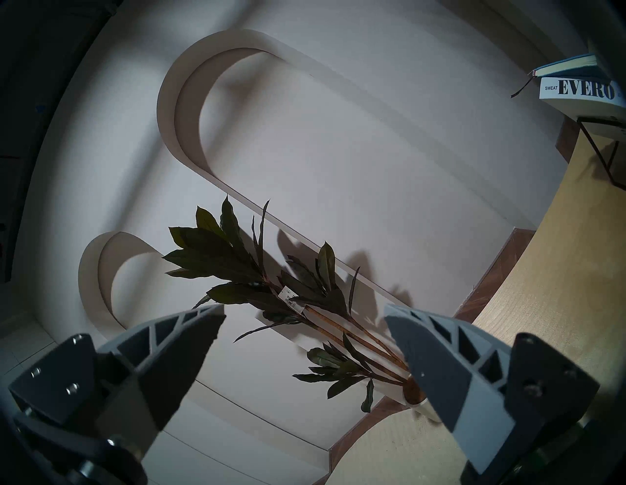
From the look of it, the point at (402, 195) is 1.33 m from the camera.
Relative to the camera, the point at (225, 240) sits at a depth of 0.95 m.
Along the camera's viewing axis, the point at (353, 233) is 1.38 m out.
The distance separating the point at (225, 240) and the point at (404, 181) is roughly 1.02 m.
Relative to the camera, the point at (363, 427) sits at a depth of 1.45 m.
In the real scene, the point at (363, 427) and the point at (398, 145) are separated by 1.82 m, point to point.
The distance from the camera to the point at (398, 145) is 1.29 m.
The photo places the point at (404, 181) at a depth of 1.32 m.
